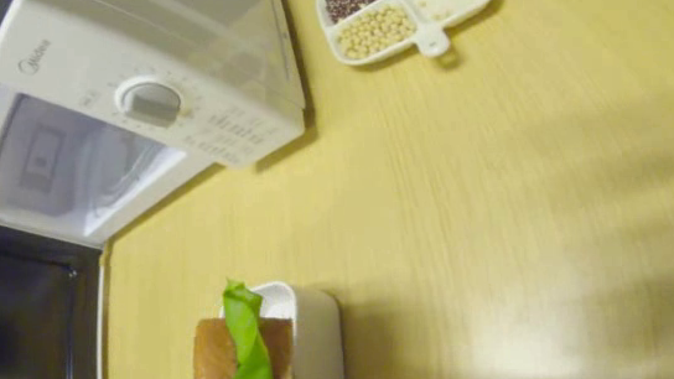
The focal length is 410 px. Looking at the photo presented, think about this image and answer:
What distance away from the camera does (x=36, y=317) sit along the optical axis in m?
0.38

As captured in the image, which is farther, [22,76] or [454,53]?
[454,53]

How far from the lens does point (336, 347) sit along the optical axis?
8.39 inches

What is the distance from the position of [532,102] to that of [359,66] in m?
0.15

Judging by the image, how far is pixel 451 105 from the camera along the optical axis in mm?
252

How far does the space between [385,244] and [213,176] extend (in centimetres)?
22.5

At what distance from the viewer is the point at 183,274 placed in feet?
1.21

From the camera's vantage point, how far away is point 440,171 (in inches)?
9.48

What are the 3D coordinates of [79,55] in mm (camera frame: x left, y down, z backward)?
(143, -99, -186)

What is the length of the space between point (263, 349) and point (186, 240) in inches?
12.02

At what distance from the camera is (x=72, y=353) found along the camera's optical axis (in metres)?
0.39

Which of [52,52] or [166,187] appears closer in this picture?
[52,52]

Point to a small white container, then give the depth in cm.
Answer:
(314, 348), 19.3 cm

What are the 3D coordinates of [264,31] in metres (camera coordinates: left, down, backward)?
(0.054, -0.158, -0.318)

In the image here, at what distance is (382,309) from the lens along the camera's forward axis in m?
0.23

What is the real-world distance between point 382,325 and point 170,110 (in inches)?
8.13

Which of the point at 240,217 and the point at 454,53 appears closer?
the point at 454,53

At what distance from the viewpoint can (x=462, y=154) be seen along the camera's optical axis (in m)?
0.23
